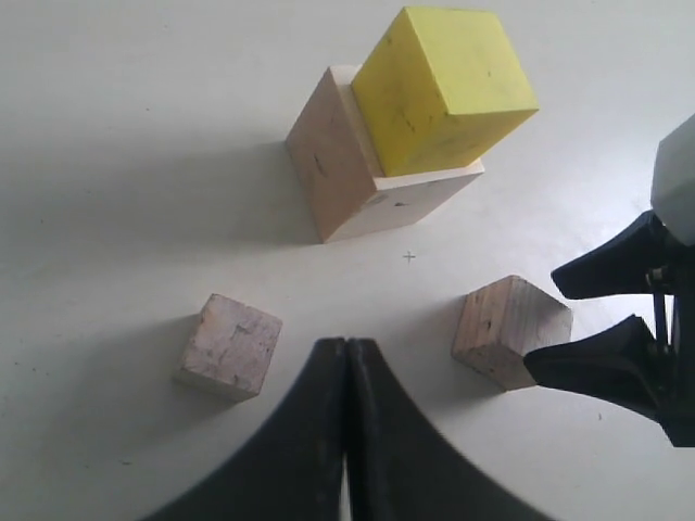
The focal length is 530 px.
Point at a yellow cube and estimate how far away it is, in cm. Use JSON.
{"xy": [442, 89], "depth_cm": 23.9}
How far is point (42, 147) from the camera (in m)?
0.298
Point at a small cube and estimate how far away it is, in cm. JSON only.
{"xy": [225, 360], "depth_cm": 25.4}
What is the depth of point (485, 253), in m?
0.400
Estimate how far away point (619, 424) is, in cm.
38.9
